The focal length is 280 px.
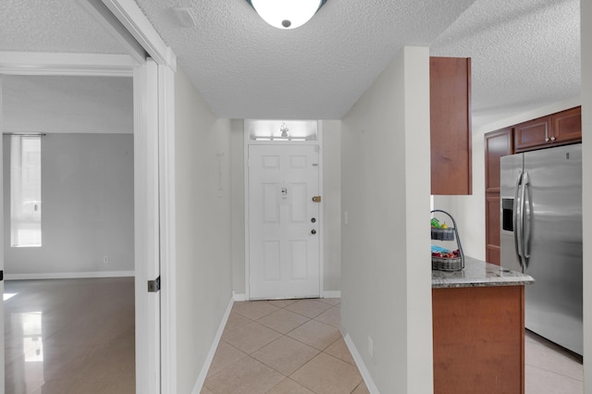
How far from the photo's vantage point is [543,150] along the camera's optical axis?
2547 millimetres

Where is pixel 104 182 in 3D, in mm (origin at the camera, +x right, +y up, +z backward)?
(-3263, 245, -4750)

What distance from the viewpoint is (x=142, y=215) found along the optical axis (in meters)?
1.43

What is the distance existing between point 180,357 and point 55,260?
15.0ft

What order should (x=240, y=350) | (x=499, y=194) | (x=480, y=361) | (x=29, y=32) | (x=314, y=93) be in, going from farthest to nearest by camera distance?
(x=499, y=194), (x=240, y=350), (x=314, y=93), (x=480, y=361), (x=29, y=32)

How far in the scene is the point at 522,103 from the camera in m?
2.79

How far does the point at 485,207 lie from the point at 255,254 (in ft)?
9.83

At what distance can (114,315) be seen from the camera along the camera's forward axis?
10.7 feet

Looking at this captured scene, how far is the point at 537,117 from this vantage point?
2.88 metres

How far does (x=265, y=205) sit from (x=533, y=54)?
290 cm

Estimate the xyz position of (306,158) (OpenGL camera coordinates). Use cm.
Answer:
(14, 51, -370)

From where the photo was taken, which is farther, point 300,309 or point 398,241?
point 300,309

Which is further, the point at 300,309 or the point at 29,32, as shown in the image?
the point at 300,309

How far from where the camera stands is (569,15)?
4.71ft

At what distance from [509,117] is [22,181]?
7.21 metres

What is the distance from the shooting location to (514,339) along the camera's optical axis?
5.35 feet

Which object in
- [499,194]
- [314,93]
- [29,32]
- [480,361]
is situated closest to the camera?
[29,32]

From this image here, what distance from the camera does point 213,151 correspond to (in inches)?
102

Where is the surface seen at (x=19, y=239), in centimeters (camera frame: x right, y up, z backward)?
(-458, -70, -461)

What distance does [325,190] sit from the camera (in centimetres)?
374

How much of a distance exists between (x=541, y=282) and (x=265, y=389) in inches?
103

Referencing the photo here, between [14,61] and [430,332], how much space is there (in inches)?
106

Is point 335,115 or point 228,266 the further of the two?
point 228,266
